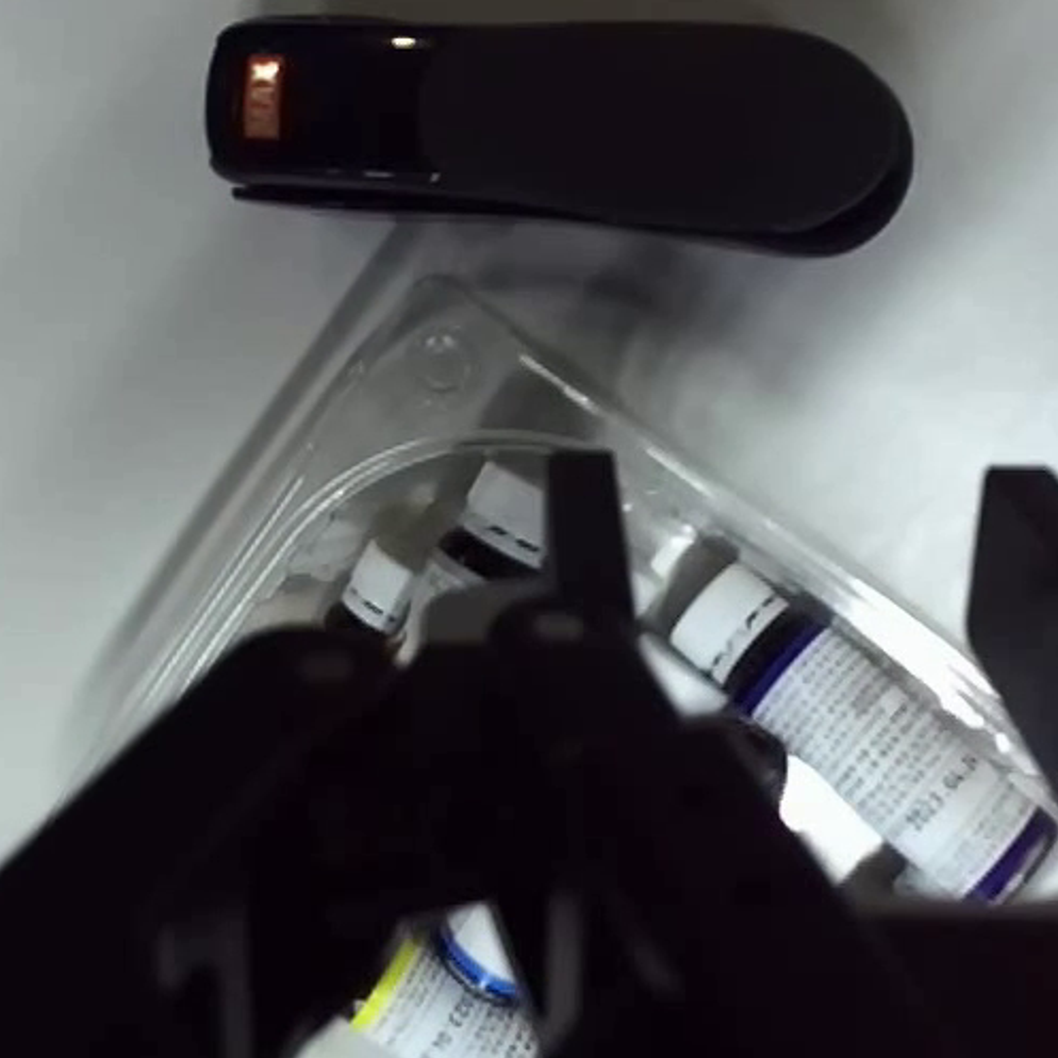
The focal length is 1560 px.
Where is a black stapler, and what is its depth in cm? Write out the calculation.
Location: (718, 135)
Opposite edges: (209, 84), (913, 154)
Size in pixels = √((913 − 209)² + (154 − 84)²) = 707 px
Real size ≈ 12.8 cm
Distance = focal length × real size ÷ size in pixels = 1560 × 12.8 ÷ 707 = 28.2 cm
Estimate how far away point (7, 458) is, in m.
0.341
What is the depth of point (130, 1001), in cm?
8.6
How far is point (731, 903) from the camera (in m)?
0.087
